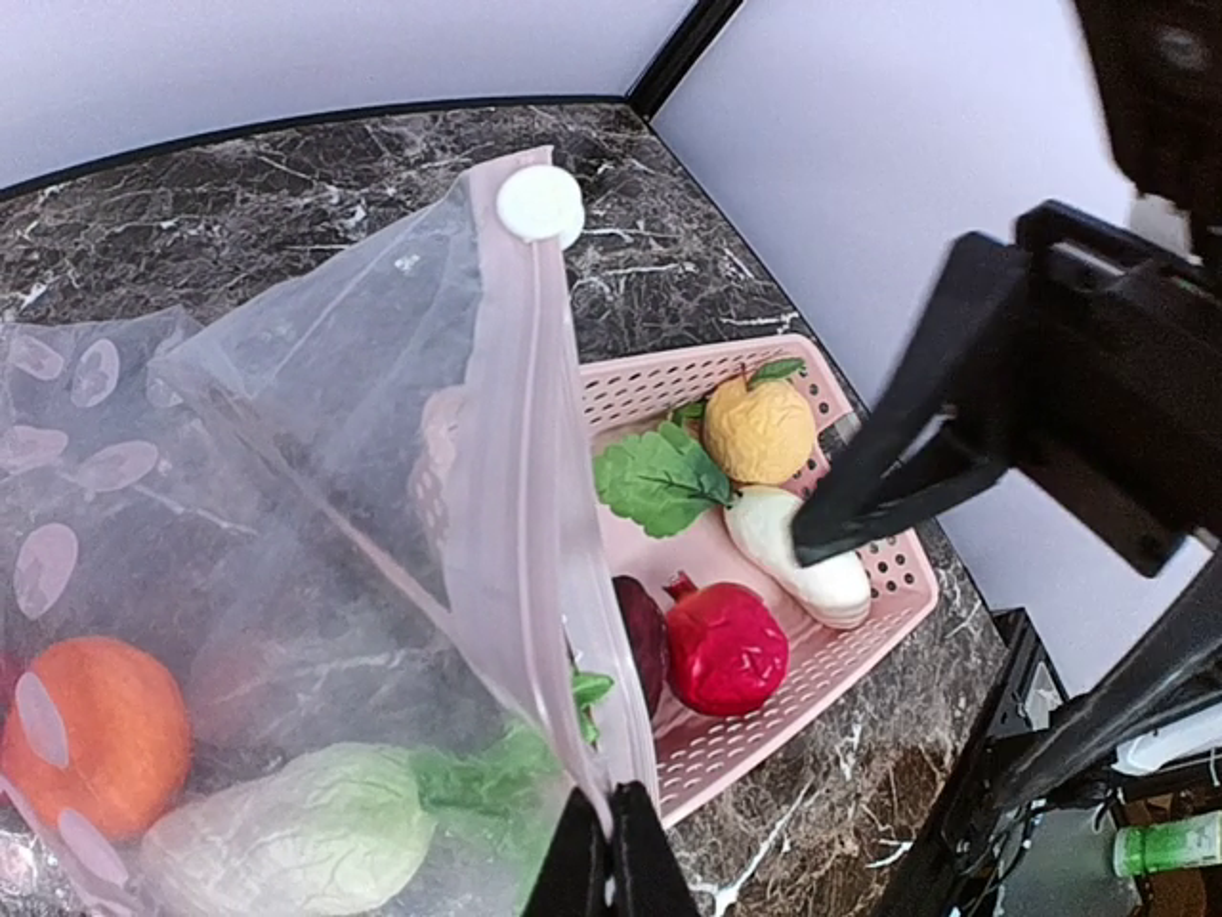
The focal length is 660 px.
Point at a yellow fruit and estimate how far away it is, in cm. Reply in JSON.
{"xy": [757, 428], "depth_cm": 40.5}
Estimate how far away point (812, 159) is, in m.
0.607
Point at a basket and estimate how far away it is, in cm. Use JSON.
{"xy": [707, 753], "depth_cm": 30.8}
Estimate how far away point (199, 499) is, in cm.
27.5
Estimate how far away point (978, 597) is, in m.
0.573
